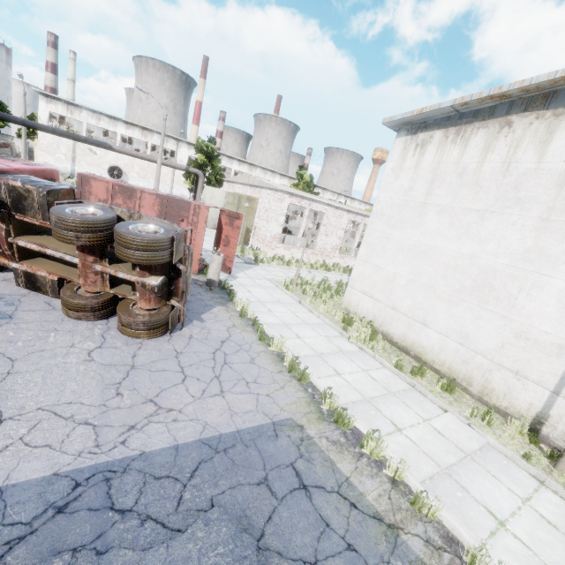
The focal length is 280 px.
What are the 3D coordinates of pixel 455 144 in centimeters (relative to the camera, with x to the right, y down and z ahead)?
(571, -455, 930)

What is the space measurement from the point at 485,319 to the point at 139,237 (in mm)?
9443

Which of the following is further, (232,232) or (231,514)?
(232,232)

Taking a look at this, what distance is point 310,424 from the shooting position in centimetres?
564

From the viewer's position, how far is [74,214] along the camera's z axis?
20.4 feet

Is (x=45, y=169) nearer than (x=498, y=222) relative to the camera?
No

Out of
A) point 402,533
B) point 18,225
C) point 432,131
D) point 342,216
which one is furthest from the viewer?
point 342,216

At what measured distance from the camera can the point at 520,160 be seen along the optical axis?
308 inches

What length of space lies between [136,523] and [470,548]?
4.53 m

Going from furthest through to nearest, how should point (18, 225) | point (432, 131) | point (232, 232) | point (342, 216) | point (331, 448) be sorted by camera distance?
point (342, 216) > point (232, 232) > point (432, 131) > point (18, 225) > point (331, 448)

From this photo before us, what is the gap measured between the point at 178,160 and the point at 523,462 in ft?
170

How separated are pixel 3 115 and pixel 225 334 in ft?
92.7

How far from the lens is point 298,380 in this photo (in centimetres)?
691

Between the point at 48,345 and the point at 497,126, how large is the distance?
1294 cm

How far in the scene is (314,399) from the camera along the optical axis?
6.43 metres

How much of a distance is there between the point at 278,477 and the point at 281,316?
21.6ft

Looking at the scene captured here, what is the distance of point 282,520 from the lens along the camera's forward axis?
12.4 feet

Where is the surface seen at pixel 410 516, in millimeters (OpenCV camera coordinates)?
(1944, 3558, 4305)

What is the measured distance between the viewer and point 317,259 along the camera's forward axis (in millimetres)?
23453

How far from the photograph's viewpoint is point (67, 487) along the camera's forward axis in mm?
3518

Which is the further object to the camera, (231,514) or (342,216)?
(342,216)

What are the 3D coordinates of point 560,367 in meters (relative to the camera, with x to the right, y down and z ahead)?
(6.77, 2.08, 6.89)

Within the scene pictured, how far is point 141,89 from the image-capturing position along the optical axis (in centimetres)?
2311
